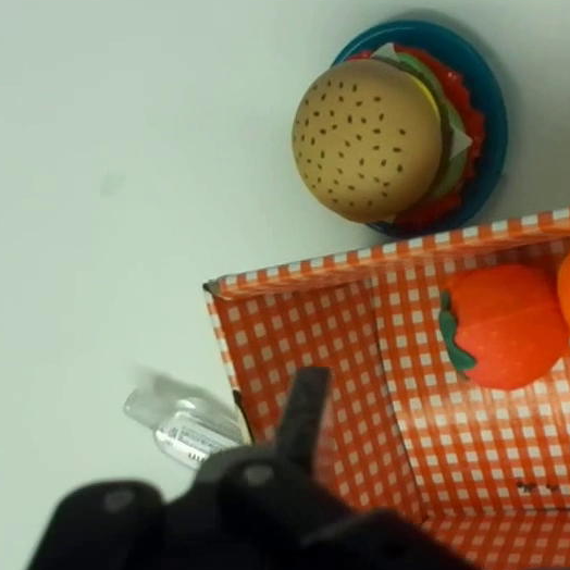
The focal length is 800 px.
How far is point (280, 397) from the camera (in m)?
0.350
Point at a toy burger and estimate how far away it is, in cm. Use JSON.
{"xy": [399, 132], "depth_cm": 31.4}
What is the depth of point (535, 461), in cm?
38.6
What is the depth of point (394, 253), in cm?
28.8
